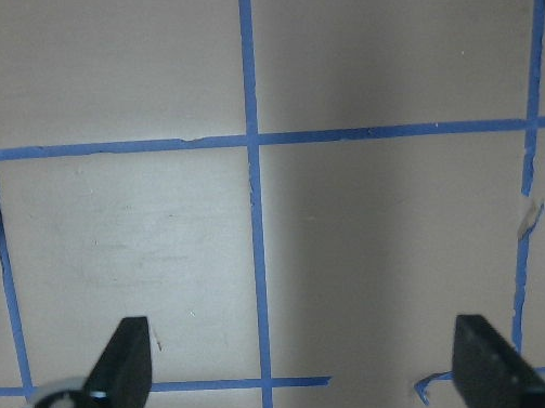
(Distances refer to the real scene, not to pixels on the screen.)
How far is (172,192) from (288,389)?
0.725 feet

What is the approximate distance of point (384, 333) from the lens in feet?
1.561

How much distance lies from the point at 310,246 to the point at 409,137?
0.127m

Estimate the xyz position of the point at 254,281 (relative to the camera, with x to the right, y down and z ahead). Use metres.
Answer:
(-0.017, 0.072, 0.466)

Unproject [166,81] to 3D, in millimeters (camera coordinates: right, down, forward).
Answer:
(-89, -103, 426)

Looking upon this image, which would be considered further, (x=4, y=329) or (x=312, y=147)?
(x=4, y=329)

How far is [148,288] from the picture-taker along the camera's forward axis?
18.47 inches

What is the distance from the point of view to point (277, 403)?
0.495 metres

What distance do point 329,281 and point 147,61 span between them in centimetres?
25.1

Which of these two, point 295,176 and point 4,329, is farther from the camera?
point 4,329

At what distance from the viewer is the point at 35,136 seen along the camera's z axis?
1.435 feet

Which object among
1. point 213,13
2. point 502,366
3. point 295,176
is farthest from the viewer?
point 295,176

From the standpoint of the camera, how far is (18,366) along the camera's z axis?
1.607 ft

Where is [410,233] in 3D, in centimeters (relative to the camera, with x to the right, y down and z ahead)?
(12.2, 2.6, 45.3)

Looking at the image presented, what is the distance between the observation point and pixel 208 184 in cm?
44.5

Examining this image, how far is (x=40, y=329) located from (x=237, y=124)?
272mm

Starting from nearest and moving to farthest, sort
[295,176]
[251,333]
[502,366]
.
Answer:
[502,366]
[295,176]
[251,333]

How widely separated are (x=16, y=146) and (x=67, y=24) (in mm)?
115

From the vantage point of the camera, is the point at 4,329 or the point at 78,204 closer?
the point at 78,204

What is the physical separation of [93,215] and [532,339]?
1.377 ft

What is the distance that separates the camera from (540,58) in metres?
0.417

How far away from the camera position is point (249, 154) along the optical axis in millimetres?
439

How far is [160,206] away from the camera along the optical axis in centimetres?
45.1
